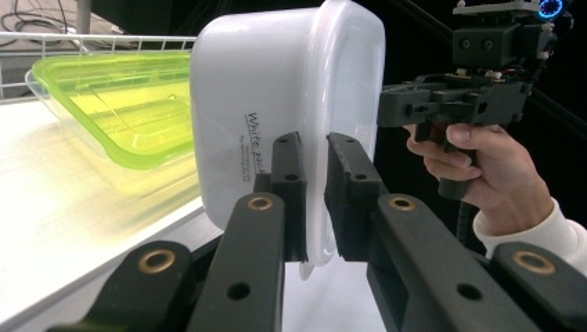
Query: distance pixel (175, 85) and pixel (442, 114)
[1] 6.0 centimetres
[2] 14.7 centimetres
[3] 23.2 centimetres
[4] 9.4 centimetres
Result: [3]
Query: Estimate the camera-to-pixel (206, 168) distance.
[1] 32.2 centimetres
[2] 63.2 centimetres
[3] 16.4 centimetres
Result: [3]
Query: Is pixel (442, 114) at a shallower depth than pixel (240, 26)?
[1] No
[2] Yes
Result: [1]
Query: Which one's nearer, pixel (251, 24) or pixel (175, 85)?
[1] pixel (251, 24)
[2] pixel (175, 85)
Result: [1]
